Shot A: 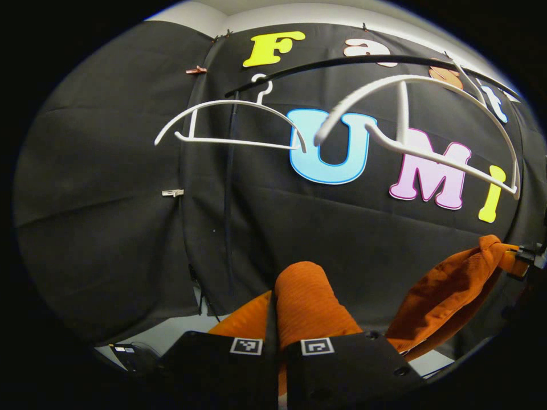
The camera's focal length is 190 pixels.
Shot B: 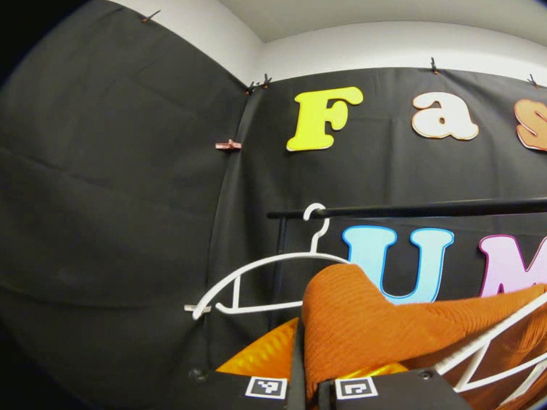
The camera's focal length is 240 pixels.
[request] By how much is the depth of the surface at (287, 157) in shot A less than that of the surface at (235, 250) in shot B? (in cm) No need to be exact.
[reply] 19 centimeters
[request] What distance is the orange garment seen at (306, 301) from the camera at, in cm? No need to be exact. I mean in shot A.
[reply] 10 centimeters
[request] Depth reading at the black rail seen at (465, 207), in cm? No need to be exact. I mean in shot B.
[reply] 18 centimeters
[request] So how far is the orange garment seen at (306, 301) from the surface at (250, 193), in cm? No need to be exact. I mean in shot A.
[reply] 71 centimeters
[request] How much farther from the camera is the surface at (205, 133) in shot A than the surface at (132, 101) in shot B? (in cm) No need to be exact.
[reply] 18 centimeters
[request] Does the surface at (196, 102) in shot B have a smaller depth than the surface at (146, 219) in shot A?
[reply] No
